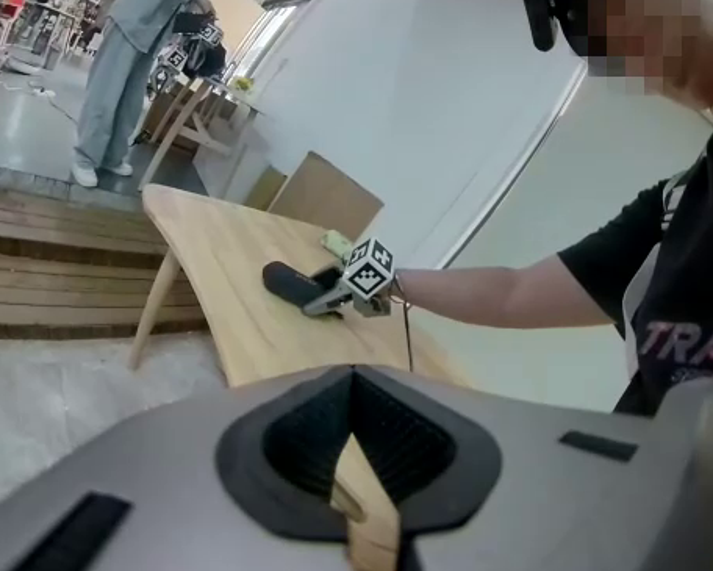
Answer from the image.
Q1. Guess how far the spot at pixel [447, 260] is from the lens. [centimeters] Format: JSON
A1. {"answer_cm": 105.7}

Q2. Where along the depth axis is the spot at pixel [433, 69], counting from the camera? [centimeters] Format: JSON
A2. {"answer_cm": 84.5}

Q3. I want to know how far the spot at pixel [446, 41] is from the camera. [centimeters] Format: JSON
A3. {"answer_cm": 78.9}

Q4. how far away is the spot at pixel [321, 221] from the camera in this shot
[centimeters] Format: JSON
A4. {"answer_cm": 118.1}

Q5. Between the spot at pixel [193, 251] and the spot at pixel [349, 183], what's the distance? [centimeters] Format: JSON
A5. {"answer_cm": 88.3}

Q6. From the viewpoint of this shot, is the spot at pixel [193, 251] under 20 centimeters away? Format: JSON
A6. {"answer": false}

